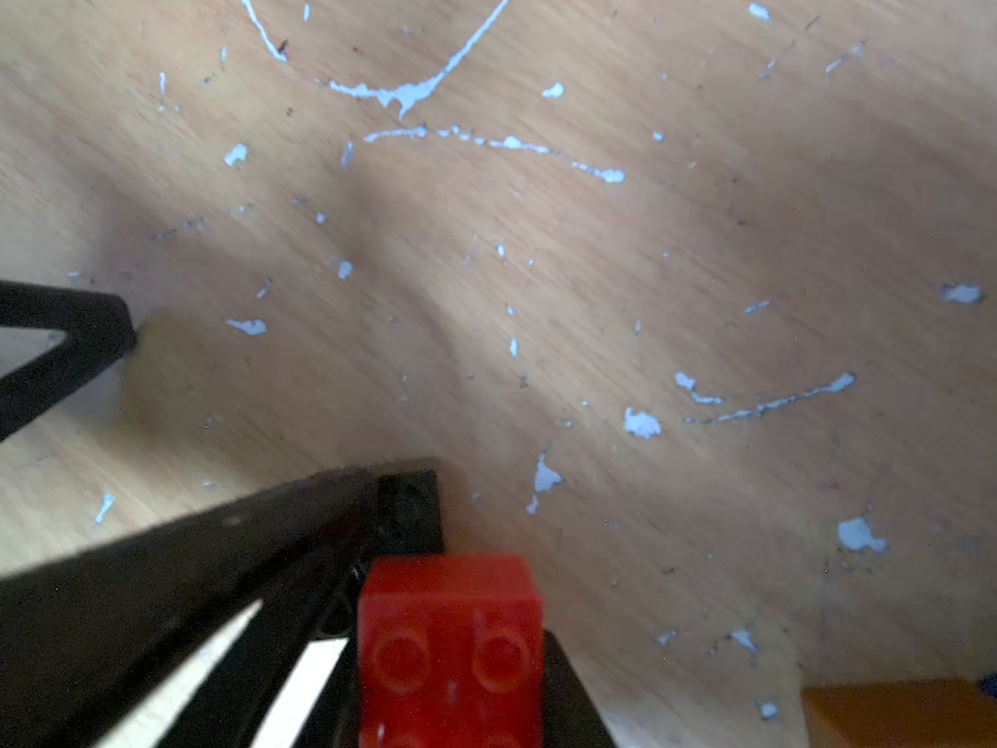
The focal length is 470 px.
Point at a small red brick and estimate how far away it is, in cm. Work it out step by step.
Position in the image: (450, 609)
Endpoints: (360, 684), (542, 684)
Size in pixels = 542 - 360 = 182 px
Physical size: about 3.0 cm
Depth = focal length * physical size / size in pixels = 470 * 3.0 / 182 = 7.7 cm
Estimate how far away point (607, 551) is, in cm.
11.0
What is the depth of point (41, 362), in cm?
11.2
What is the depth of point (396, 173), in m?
0.122
